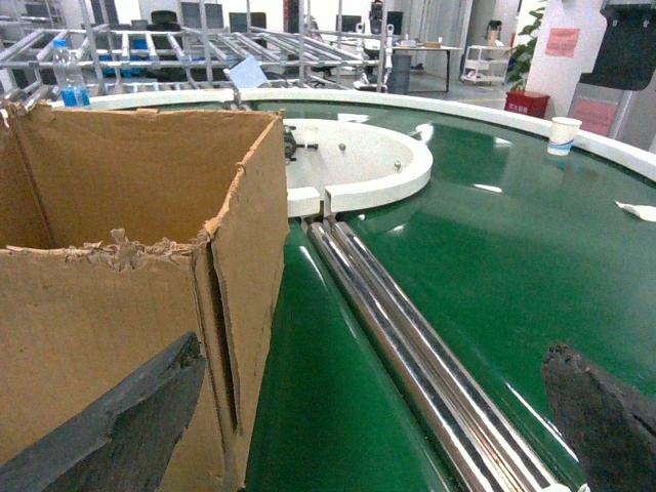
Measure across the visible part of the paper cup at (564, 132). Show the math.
True span ≈ 9.7 cm
Edge pixels: (561, 155), (566, 118)
Span in the image = √((566 − 561)² + (155 − 118)²) = 37 px
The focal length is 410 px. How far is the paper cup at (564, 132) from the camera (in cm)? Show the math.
Distance from the camera = focal length × true span / span in the image = 410 × 9.7 / 37 = 107.5 cm
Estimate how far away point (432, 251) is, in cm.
62.3
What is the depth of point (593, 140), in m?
1.08
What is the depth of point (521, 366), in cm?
41.6
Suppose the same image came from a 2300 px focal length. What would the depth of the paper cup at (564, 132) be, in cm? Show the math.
Distance from the camera = focal length × true span / span in the image = 2300 × 9.7 / 37 = 603.0 cm
